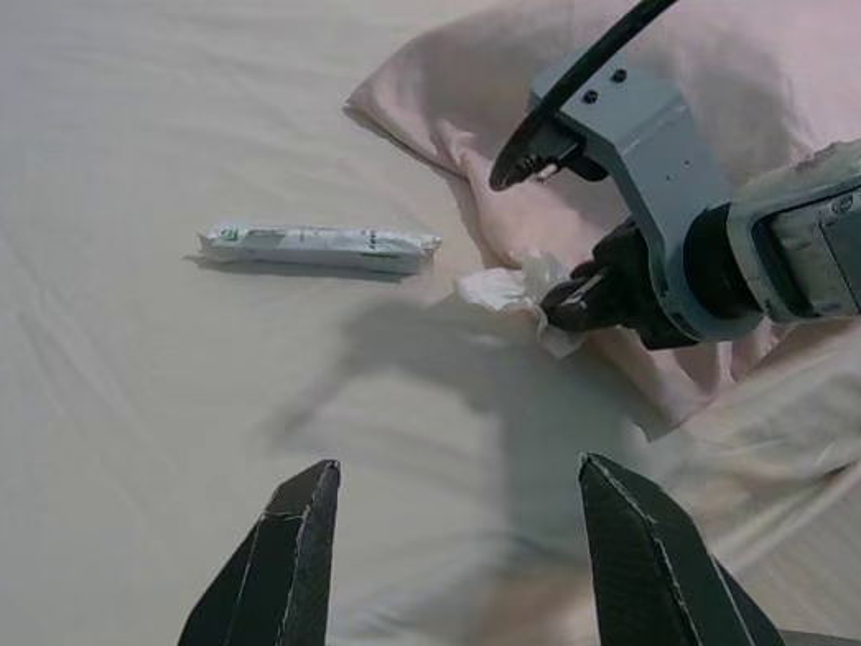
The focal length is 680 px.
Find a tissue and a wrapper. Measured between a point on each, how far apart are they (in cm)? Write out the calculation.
Tissue: at (504, 289), depth: about 38.5 cm
Wrapper: at (316, 248), depth: about 40.7 cm
Offset across the image: about 11.2 cm
Depth offset = 40.7 - 38.5 = 2.2 cm
Distance = sqrt(offset across the image^2 + depth offset^2) = sqrt(11.2^2 + 2.2^2) = 11.4 cm
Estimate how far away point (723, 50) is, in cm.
38.5
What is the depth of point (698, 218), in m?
0.278
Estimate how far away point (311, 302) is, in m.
0.390
